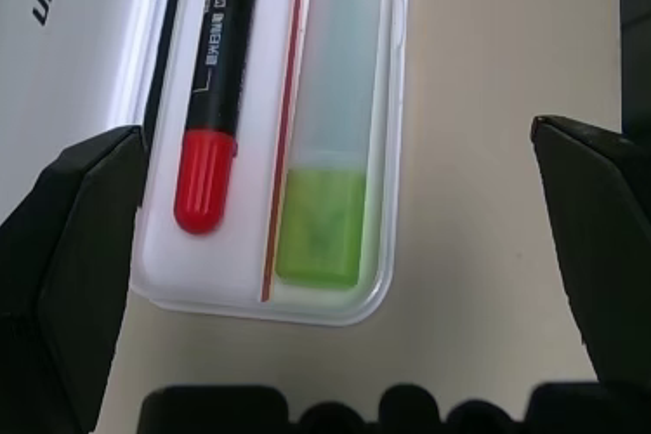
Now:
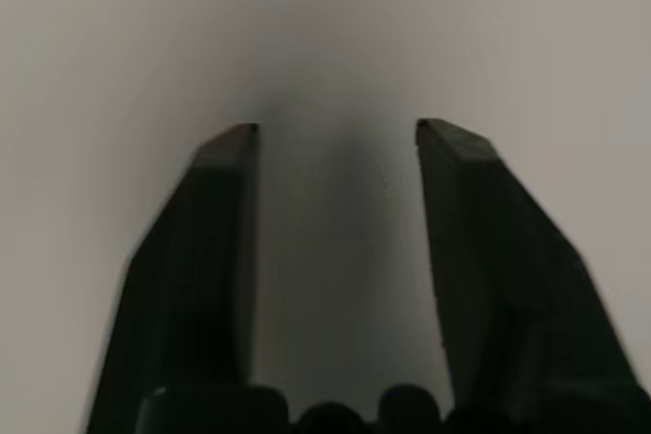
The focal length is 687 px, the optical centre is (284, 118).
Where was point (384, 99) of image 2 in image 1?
out of view
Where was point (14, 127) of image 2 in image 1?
out of view
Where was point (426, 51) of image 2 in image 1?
out of view
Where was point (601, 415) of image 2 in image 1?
on the gripper
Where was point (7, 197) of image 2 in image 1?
out of view
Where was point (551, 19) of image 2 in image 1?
hidden
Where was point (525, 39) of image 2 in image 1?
hidden
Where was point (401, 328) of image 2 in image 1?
out of view
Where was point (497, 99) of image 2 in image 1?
out of view
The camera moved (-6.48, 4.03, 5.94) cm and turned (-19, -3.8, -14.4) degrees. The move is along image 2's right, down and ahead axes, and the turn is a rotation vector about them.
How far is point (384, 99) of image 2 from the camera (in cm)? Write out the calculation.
Same point in image 1: out of view, so can't triangulate
Depth by eye ≈ 17.1 cm
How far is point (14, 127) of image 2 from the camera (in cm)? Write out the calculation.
Same point in image 1: out of view, so can't triangulate
Depth by eye ≈ 18.5 cm
